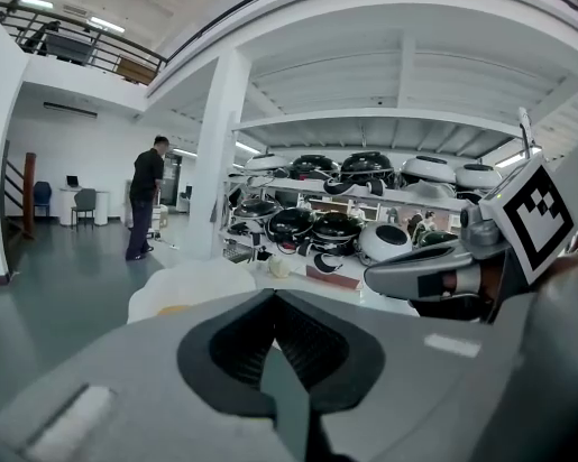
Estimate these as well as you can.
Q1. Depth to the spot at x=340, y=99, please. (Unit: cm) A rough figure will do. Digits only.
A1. 192

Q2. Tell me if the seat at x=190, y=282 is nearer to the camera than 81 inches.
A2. Yes.

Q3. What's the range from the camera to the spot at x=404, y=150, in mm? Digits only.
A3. 1107

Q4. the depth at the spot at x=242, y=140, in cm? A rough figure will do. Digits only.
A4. 338

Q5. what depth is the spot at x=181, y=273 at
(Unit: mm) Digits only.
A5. 1088

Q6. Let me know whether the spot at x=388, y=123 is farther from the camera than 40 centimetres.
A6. Yes.

